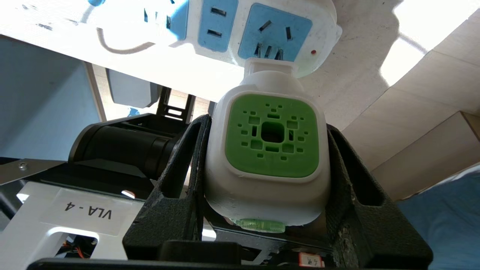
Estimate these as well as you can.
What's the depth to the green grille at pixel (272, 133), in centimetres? About 10.7 cm from the camera.
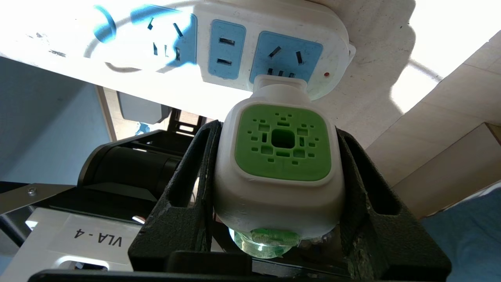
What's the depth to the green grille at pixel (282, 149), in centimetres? About 10.2 cm from the camera.
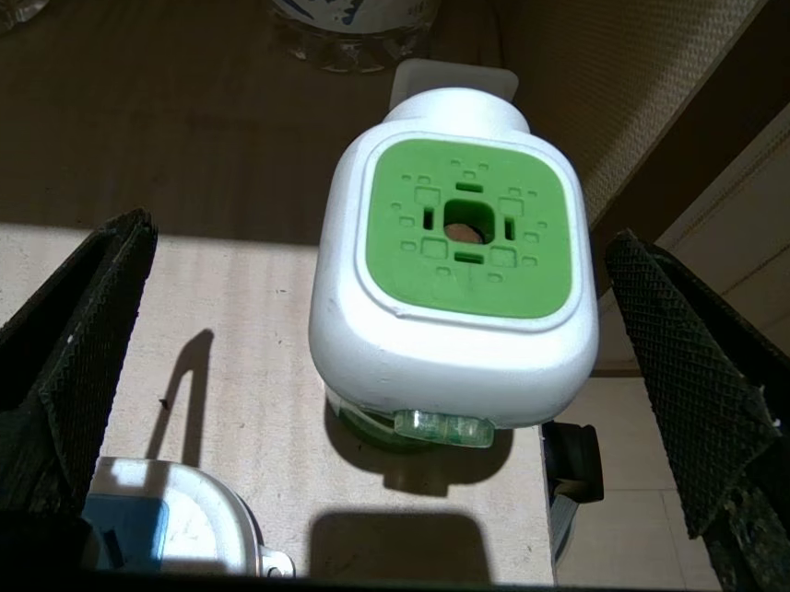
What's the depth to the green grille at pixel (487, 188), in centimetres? About 11.4 cm from the camera.
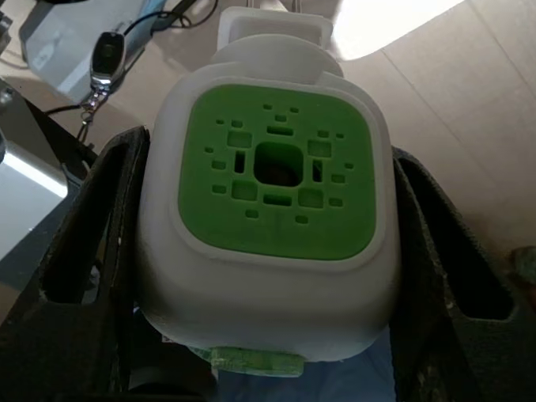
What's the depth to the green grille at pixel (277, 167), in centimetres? About 10.9 cm from the camera.
